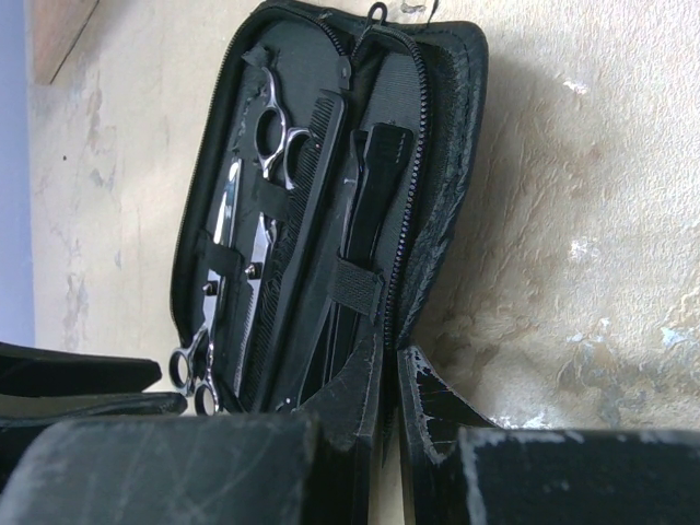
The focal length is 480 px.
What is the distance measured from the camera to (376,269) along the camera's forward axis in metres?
0.16

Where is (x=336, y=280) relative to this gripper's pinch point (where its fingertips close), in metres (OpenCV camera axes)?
(-0.018, -0.022, 0.022)

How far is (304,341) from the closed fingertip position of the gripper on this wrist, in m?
0.07

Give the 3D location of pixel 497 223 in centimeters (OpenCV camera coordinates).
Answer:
(4.8, -1.3, 15.2)

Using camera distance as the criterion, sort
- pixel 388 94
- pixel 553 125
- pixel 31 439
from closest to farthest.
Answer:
pixel 553 125, pixel 388 94, pixel 31 439

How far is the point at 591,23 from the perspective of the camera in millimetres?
129

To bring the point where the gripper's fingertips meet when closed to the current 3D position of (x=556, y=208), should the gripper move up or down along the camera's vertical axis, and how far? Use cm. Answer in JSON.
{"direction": "up", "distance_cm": 4.5}

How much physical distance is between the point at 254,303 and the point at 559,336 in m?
0.15

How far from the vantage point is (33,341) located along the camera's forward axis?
717 mm

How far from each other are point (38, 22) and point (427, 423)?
68.5 cm

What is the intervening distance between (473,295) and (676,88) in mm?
84

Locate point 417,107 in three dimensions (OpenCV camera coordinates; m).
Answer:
(0.022, -0.051, 0.155)

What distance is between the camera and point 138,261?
391mm

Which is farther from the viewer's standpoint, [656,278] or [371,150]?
[371,150]

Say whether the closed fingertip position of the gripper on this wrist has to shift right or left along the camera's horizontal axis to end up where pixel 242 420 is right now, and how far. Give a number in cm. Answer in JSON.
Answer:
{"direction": "left", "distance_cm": 2.1}

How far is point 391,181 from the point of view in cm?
15.6

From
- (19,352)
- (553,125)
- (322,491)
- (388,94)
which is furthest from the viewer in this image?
(19,352)

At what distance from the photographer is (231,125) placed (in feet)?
0.85

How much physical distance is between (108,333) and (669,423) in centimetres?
44.6

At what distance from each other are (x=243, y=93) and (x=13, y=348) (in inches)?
6.54

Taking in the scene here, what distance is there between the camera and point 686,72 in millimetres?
111

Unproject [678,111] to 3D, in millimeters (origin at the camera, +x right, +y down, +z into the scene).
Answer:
(84, -39, 112)

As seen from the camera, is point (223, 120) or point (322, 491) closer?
point (322, 491)

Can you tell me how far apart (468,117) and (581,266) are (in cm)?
5.4

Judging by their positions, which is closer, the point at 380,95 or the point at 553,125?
the point at 553,125

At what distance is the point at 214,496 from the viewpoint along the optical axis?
3.1cm

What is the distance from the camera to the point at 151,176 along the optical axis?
36.8 cm
